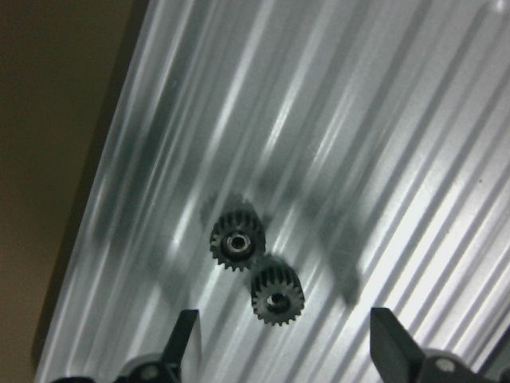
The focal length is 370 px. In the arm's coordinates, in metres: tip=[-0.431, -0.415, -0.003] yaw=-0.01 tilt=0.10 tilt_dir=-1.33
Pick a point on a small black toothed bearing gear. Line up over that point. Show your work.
Small black toothed bearing gear: pixel (237, 235)
Spot straight below the gripper: (283, 321)
Error right in the image ≈ -0.018 m
Error up in the image ≈ 0.044 m
Image right, in the arm's axes = (cos(yaw), sin(yaw)) = (cos(-0.01), sin(-0.01)) = (1.000, -0.010)
Image up, in the arm's axes = (-sin(yaw), cos(yaw)) = (0.010, 1.000)
Move = error right × image right + error up × image up = -0.018 × (1.000, -0.010) + 0.044 × (0.010, 1.000) = (-0.018, 0.044) m
New position = tip + move = (-0.431, -0.415) + (-0.018, 0.044) = (-0.449, -0.371) m
Length of the move = √((-0.018)² + 0.044²) = 0.048 m
Lined up before moving (within 0.02 m)? 0.048 ≥ 0.02, so no
